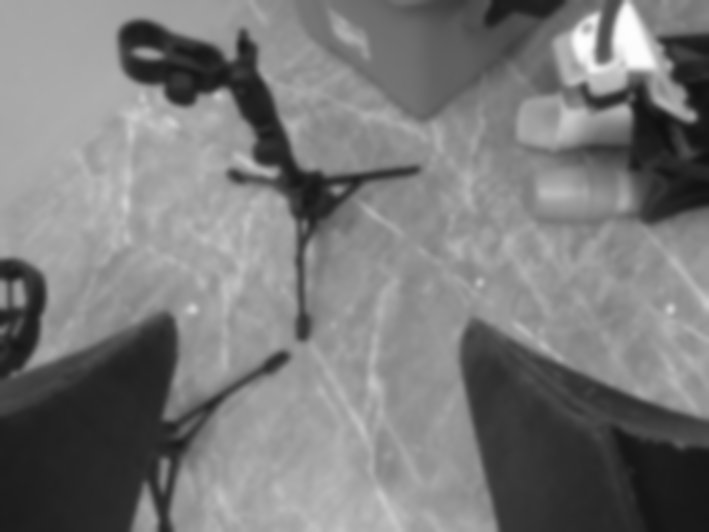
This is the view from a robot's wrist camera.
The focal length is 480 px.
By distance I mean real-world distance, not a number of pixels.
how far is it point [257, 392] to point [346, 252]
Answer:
Roughly 14.5 centimetres.
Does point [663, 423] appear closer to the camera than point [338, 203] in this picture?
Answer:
Yep.
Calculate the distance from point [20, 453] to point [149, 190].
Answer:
Roughly 47.4 centimetres.
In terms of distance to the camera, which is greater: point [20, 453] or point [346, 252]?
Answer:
Point [346, 252].
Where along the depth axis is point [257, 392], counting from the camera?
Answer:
Roughly 40.1 centimetres.
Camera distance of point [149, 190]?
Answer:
Roughly 50.4 centimetres.
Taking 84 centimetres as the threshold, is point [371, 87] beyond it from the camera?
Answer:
Nope.
